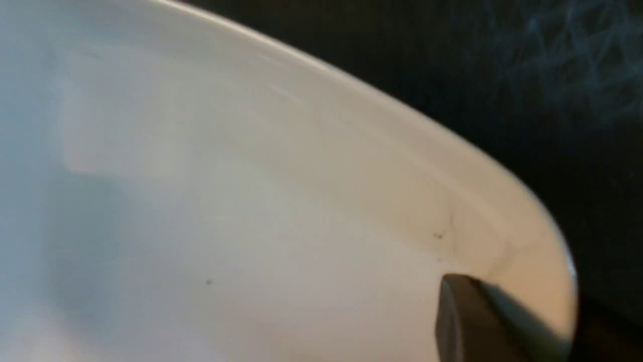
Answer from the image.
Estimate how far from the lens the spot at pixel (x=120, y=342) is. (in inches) 8.3 inches.
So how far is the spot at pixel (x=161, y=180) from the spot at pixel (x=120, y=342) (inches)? 3.1 inches.
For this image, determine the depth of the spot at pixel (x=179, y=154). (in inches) 7.4 inches.
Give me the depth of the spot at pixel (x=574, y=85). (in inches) 5.3 inches.
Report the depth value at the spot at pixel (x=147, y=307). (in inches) 8.0 inches.
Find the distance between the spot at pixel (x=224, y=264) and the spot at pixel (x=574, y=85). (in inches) 5.5 inches.
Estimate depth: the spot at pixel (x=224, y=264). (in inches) 7.3 inches.
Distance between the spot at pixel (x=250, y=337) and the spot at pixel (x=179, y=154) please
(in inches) 3.1 inches.
